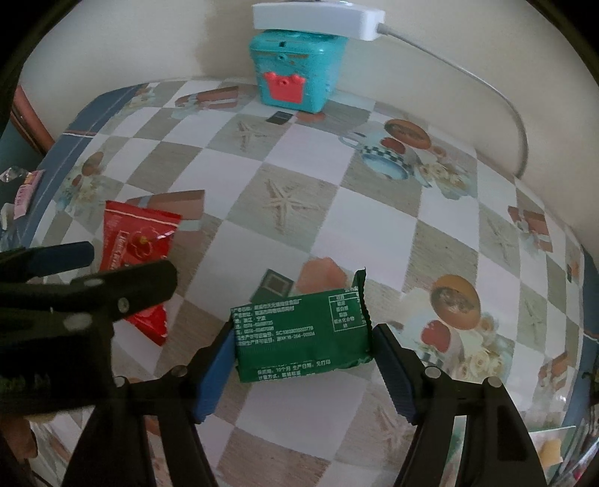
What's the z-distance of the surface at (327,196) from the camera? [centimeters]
I'd estimate 16.8 cm.
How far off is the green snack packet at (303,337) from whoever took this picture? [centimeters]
The green snack packet at (303,337) sits about 11.0 cm away.
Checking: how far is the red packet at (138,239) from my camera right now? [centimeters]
Estimated at 10.7 cm.
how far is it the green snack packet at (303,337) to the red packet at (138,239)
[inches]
They're about 4.2 in apart.
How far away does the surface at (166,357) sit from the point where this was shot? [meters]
Somewhere near 0.127 m.
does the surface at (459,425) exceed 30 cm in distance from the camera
Nope.
